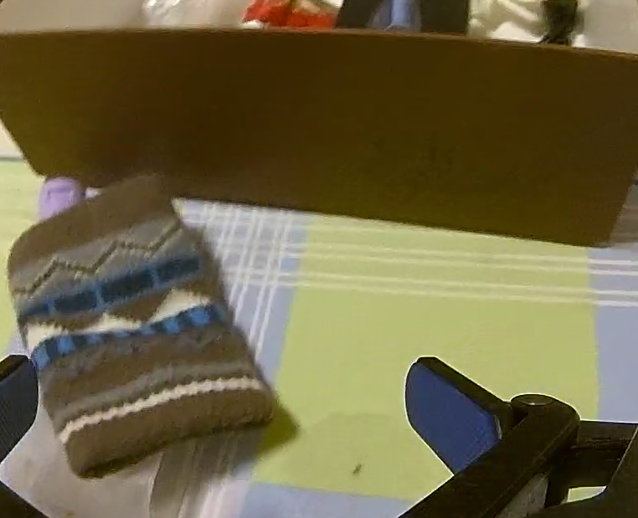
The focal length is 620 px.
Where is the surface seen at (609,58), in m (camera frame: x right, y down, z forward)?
(0.111, -0.071, 0.207)

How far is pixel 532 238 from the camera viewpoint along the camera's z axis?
0.310m

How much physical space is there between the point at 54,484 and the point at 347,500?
0.438ft

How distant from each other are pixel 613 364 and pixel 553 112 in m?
0.119

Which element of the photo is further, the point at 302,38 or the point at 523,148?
the point at 523,148

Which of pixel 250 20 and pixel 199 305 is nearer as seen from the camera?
pixel 199 305

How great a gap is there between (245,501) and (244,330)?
8.4cm

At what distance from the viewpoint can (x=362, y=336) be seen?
0.958 ft

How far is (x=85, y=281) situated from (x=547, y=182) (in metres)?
0.217

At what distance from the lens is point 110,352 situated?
9.69 inches

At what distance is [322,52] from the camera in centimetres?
23.8

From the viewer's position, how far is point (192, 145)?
307mm

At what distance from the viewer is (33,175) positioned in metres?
0.368

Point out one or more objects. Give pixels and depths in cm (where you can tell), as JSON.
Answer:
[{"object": "brown box", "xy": [307, 120], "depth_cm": 27.3}, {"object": "brown knitted sock", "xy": [132, 338], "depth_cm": 25.6}, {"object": "lilac tube", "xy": [62, 193]}, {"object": "red packet", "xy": [291, 7], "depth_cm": 39.0}]

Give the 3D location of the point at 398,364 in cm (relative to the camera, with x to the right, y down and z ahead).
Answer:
(3.7, 4.8, 28.2)

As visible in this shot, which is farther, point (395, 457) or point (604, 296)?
point (604, 296)

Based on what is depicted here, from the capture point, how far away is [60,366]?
24.0 cm

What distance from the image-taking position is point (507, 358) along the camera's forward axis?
0.277 meters
